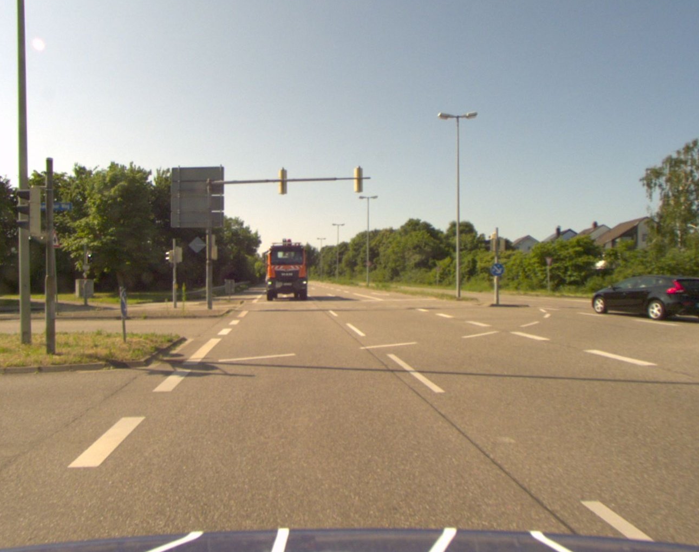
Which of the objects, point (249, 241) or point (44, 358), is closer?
point (44, 358)

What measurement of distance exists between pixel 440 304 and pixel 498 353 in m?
14.2

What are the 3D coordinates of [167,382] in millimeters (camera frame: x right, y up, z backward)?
(-2935, -1688, -7461)

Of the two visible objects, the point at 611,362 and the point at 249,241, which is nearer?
the point at 611,362

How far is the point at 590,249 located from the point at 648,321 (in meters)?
32.6

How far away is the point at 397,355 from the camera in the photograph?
9850 mm

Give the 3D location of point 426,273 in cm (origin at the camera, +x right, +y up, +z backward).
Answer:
(1114, 31, -7874)

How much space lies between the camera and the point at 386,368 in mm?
8577

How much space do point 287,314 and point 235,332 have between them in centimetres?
616

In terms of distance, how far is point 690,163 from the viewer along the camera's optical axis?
44.5 m

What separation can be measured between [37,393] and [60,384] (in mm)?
506

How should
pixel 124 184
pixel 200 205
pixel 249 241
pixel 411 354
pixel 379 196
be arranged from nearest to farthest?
pixel 411 354
pixel 200 205
pixel 124 184
pixel 379 196
pixel 249 241

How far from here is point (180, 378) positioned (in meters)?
7.70

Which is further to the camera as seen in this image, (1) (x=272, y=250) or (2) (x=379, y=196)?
(2) (x=379, y=196)

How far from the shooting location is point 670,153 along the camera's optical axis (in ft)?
146

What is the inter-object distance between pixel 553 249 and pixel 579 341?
36374 mm

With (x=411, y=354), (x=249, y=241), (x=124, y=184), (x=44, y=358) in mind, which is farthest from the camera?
(x=249, y=241)

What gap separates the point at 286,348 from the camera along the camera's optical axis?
1090 centimetres

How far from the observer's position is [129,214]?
111ft

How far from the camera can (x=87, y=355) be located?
28.4 feet

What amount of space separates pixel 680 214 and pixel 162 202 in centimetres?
4471

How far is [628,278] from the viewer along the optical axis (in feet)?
139

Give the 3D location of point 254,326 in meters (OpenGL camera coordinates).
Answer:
(-3.20, -1.66, -15.76)
